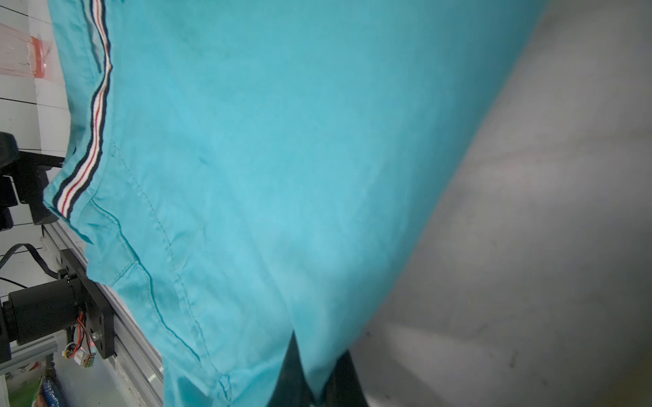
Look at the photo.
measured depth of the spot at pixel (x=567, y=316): 61 millimetres
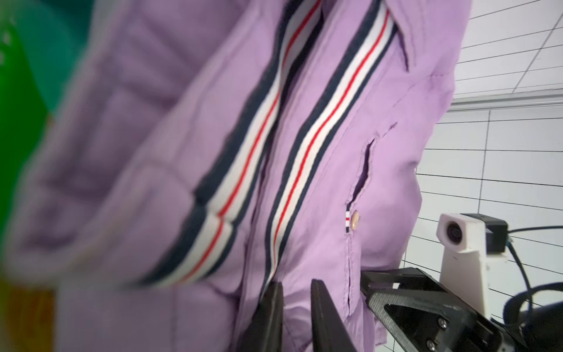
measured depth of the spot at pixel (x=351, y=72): 73 millimetres
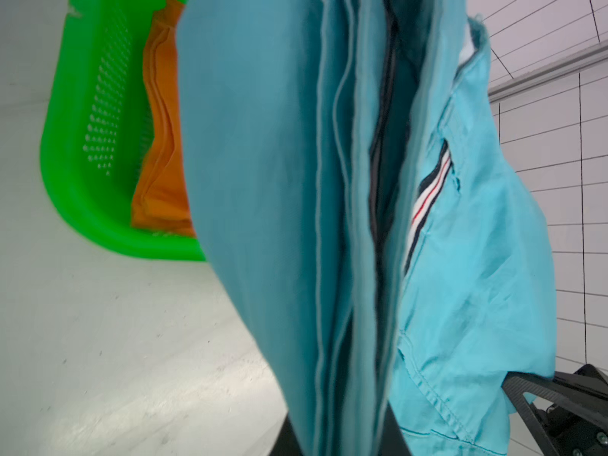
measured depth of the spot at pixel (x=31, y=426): 251 millimetres
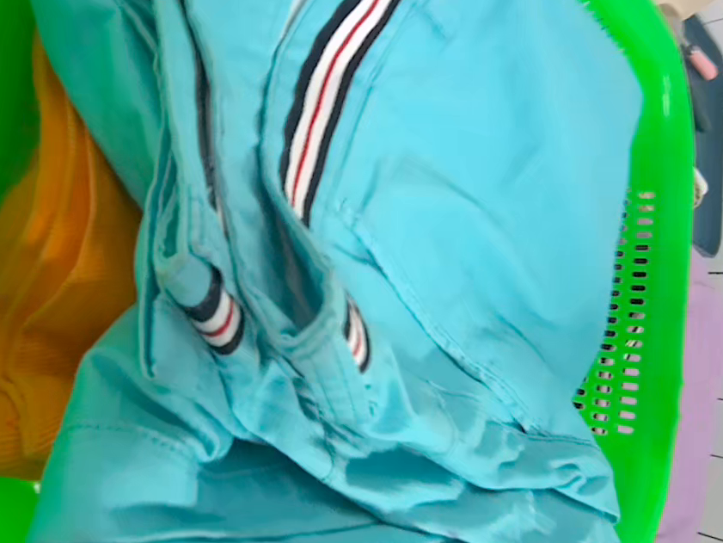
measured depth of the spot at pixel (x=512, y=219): 263 millimetres
